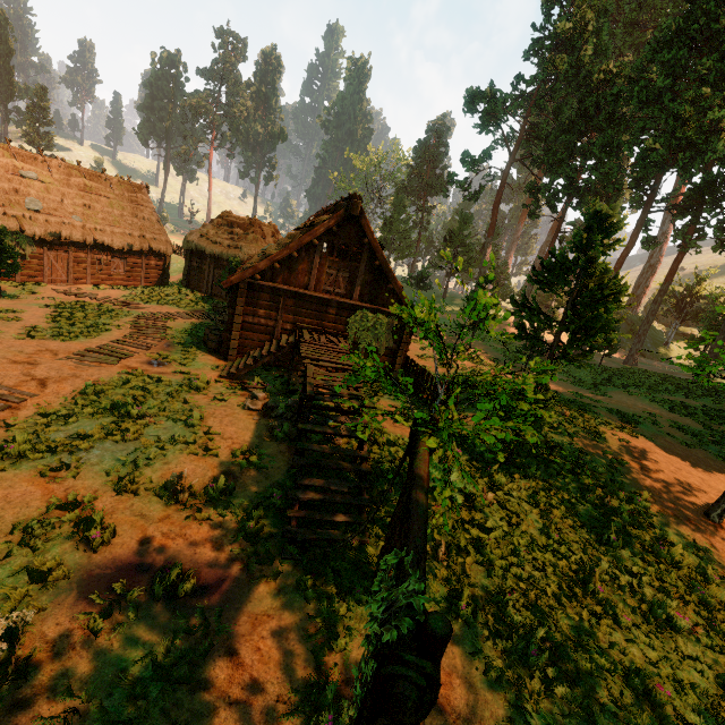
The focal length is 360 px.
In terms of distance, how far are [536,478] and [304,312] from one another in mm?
11100

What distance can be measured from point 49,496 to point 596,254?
683 inches

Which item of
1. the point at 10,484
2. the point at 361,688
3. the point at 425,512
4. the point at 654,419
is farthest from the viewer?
the point at 654,419

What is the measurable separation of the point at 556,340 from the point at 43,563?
17049mm

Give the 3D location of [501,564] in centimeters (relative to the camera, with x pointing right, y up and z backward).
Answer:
(283, -412, -738)

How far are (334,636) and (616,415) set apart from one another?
18.5 meters

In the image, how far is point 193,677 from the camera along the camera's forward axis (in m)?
4.81

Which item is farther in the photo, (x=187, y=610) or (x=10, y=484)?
(x=10, y=484)

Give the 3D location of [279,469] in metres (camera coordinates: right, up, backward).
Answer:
(-2.07, -2.66, -9.01)

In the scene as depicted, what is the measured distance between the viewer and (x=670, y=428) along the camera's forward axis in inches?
714

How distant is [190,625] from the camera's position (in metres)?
5.45

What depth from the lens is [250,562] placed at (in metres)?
6.56

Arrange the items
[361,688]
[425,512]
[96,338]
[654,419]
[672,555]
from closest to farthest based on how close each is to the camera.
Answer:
[361,688], [425,512], [672,555], [96,338], [654,419]

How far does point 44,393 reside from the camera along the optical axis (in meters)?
9.92

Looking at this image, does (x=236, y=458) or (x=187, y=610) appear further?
(x=236, y=458)

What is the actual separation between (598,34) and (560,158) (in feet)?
39.8

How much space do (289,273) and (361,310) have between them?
11.9 feet

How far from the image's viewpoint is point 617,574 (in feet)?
27.0

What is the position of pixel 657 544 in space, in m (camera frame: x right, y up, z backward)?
(7.84, -4.83, -9.63)

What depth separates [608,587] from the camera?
7.90 meters

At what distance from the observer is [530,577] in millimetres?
7383

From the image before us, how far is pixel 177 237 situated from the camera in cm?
6197

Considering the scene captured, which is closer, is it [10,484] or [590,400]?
[10,484]
